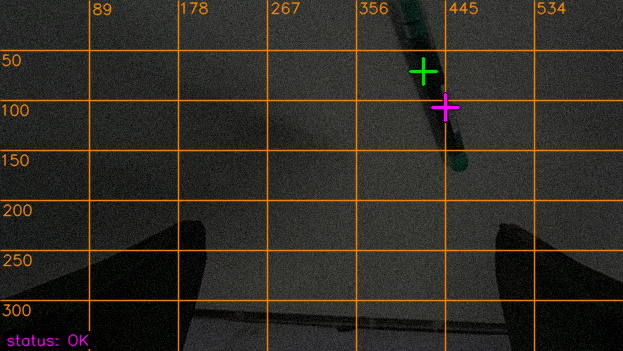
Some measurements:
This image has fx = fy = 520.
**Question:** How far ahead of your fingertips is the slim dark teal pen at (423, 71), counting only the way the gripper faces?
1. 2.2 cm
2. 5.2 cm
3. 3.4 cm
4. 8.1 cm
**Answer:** 4.

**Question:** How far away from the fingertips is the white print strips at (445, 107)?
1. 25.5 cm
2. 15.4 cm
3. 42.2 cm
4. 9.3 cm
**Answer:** 4.

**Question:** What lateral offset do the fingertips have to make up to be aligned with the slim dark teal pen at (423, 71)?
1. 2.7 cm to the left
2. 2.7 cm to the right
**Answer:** 2.

